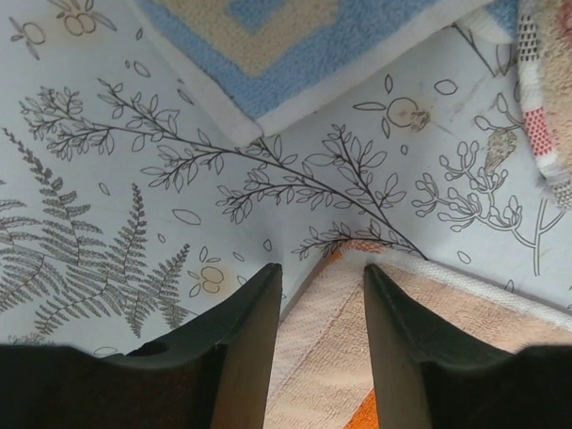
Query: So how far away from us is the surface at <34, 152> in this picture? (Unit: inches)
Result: 5.6 in
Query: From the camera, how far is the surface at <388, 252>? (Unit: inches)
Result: 5.7 in
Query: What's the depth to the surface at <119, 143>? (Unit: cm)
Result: 13.7 cm
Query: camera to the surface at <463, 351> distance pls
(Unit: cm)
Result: 6.8 cm
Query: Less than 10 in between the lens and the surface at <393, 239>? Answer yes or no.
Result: yes
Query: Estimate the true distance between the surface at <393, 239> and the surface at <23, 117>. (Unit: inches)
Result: 5.0 in
